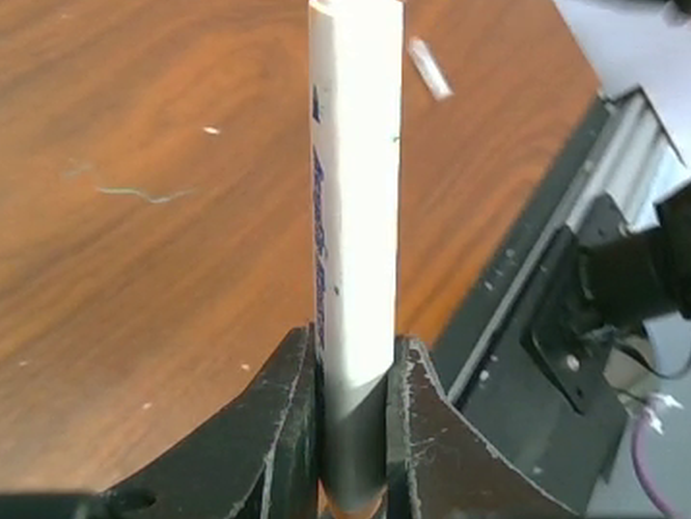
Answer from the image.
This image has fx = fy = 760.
The point at (70, 27) vs the point at (367, 153): is the first one farther from the camera?
yes
If I'm looking through this camera, how far away is the point at (448, 195)? A rough figure will do.
About 47 centimeters.
How far do you reckon the point at (367, 153) is from the point at (319, 458)? A rough figure will do.
It's about 6 centimeters.
From where this photo was taken, how far away is the point at (286, 118)? A rough figure will do.
Its depth is about 39 centimeters.
